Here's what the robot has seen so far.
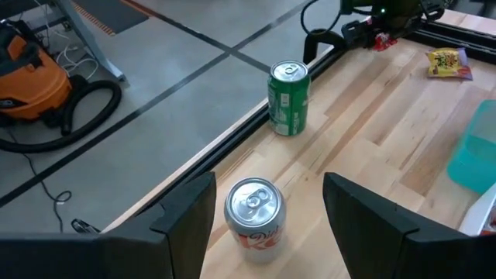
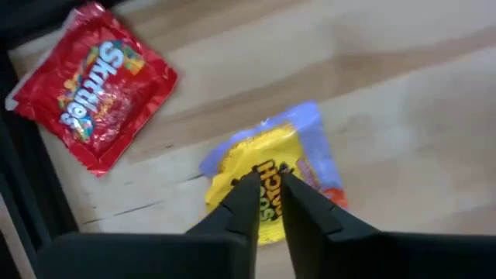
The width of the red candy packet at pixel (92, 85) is 7 centimeters.
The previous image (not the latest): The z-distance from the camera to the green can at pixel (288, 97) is 37 centimeters.
